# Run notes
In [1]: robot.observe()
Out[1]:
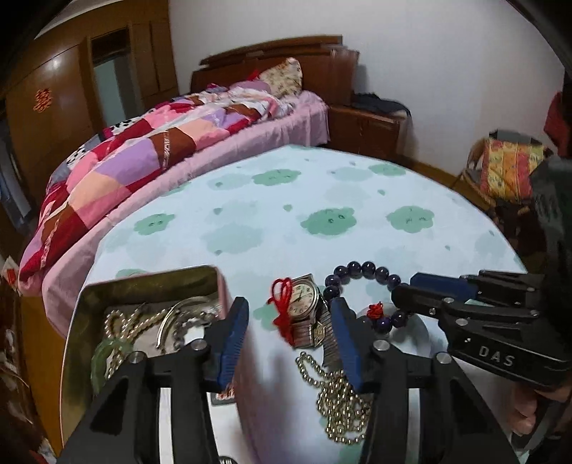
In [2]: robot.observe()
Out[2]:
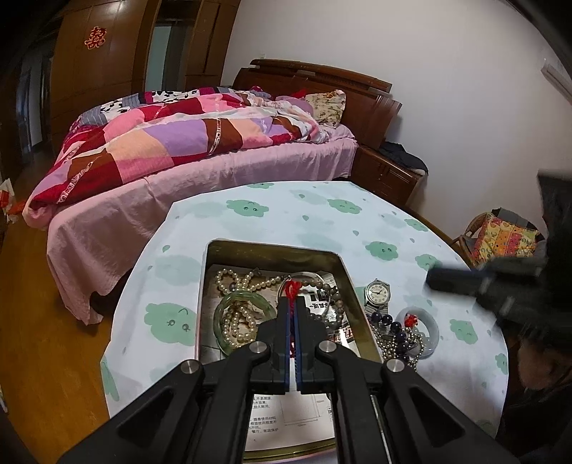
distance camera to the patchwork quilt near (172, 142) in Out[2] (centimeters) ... 66
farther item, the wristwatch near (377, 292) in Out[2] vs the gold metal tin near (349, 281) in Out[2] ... wristwatch
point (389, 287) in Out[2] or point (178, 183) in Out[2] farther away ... point (178, 183) in Out[2]
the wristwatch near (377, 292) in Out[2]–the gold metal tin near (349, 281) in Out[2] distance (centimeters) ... 7
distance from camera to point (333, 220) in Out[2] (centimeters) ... 38
